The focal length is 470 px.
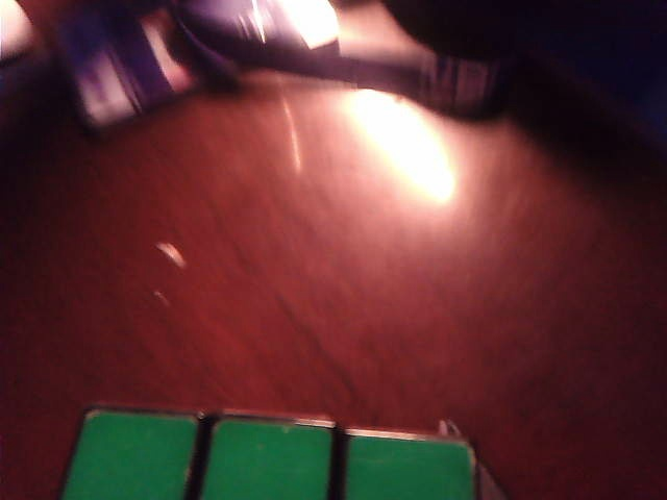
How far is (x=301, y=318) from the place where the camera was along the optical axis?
0.467 feet

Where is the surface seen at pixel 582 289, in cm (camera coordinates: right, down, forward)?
(7.1, 1.2, 13.9)

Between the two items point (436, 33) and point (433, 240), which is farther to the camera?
point (436, 33)

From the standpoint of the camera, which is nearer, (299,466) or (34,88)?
(299,466)

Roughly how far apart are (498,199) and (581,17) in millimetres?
77

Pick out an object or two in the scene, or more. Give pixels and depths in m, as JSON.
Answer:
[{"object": "cube", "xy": [271, 458], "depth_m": 0.066}]

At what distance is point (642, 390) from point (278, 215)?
0.382ft

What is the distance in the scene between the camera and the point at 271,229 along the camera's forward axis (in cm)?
15.7

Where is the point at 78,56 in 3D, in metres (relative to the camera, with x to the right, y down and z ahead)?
(-0.106, -0.078, 0.194)

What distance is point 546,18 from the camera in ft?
0.559

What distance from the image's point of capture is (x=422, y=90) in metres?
0.173

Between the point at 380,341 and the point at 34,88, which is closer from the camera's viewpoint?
the point at 380,341

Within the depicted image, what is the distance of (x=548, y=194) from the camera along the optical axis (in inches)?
6.03

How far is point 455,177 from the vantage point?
0.522 ft

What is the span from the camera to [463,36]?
17.5 cm

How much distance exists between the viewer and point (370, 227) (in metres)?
0.154

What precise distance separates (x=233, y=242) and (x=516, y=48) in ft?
0.395

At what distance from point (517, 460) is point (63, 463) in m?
0.122
